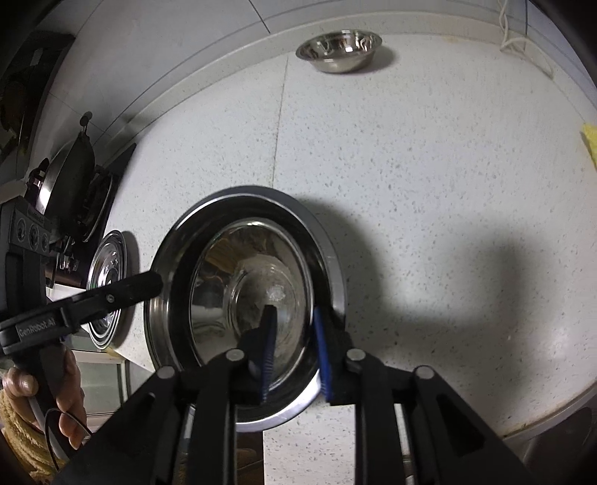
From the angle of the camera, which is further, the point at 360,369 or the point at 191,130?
the point at 191,130

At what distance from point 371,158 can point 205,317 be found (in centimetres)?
20.4

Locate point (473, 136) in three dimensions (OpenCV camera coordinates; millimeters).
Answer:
(178, -115, 154)

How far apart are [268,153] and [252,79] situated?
228mm

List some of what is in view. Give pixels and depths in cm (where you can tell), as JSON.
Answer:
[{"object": "small steel bowl", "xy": [340, 47]}, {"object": "large steel bowl", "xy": [179, 267], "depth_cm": 18.3}]

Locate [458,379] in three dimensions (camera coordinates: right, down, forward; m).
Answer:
(0.118, 0.092, 0.115)

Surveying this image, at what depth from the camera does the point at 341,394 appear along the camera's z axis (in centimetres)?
6.5

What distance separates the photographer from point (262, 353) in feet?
0.27

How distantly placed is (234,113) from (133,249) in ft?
0.84

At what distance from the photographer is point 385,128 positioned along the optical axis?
19.3 cm

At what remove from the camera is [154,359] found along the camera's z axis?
15.3 centimetres

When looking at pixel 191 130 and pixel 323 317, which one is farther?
pixel 191 130

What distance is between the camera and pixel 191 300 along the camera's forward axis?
0.601ft

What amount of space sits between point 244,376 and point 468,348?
0.503 feet

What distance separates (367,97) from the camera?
0.21m

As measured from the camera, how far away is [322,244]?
0.13m

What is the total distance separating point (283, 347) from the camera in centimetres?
15.4

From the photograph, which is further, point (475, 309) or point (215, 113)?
point (215, 113)
